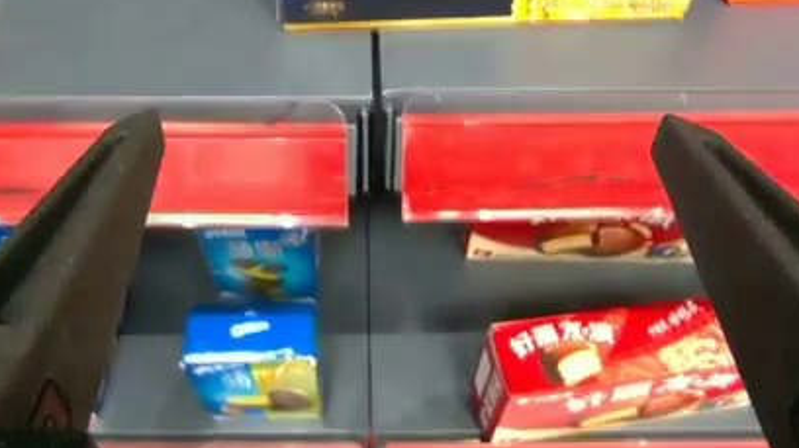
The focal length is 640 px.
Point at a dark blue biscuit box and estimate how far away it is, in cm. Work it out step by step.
Location: (249, 349)
Opposite edges: (183, 363), (316, 359)
Apparent size = sqrt((316 - 183)**2 + (363 - 359)**2) = 133 px
Real size ~ 9.7 cm
Depth = focal length * real size / apparent size = 640 * 9.7 / 133 = 46.7 cm
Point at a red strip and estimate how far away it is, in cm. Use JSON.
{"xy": [490, 161], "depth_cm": 23.6}
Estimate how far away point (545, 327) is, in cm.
48.9
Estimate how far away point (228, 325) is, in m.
0.479
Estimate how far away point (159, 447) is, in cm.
54.2
